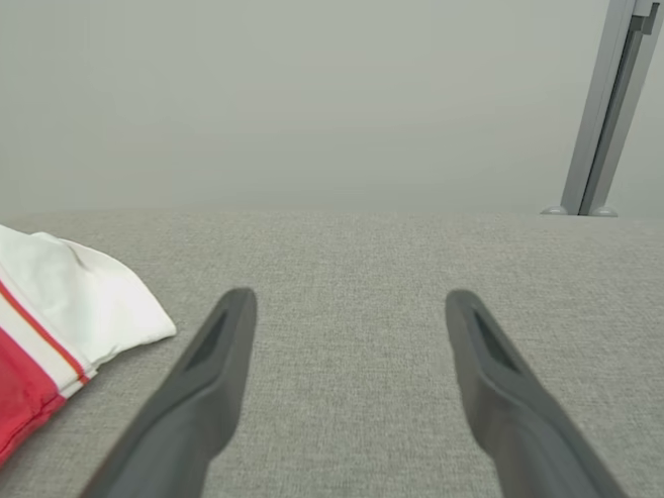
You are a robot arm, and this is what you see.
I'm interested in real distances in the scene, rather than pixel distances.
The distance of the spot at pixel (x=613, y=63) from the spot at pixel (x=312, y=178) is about 40.6 cm.
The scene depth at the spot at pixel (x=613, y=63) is 58.6 cm.
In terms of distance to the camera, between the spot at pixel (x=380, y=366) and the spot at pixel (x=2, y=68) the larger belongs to the spot at pixel (x=2, y=68).
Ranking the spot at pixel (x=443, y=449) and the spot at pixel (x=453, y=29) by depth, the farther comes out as the spot at pixel (x=453, y=29).
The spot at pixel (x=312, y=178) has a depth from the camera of 70.1 cm.
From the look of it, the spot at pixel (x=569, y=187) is 66.4 cm from the camera.
